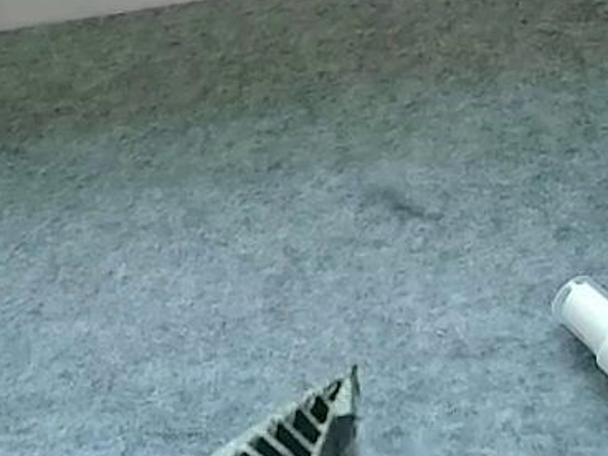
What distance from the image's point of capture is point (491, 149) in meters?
0.315

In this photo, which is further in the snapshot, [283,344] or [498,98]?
[498,98]

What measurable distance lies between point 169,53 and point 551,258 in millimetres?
264

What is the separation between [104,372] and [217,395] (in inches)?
2.02

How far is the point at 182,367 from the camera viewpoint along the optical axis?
28.6 centimetres

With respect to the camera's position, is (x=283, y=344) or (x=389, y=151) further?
(x=389, y=151)

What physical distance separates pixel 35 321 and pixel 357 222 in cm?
14.2

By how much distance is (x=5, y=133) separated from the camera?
17.06 inches

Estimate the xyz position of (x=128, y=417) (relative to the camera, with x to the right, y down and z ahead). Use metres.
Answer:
(-0.064, 0.069, 0.278)

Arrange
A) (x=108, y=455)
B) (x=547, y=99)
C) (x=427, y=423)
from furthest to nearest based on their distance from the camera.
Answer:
(x=547, y=99) > (x=108, y=455) > (x=427, y=423)

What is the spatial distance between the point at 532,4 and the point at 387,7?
0.255ft

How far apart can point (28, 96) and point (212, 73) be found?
4.49 inches

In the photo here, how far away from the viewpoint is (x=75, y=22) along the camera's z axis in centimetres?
49.8

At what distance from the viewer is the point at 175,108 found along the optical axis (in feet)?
1.324

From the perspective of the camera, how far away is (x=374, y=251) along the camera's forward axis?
0.296 m

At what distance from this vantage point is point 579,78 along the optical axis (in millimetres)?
329

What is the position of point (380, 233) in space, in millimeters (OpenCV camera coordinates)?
(31, 2, 302)

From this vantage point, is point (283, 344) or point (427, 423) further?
point (283, 344)

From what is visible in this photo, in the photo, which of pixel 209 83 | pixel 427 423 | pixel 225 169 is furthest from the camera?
pixel 209 83

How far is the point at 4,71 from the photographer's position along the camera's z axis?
47.9 cm

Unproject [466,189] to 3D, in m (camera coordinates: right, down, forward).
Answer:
(0.067, -0.016, 0.304)

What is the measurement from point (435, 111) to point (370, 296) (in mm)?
106

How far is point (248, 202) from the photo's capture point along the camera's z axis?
0.338m
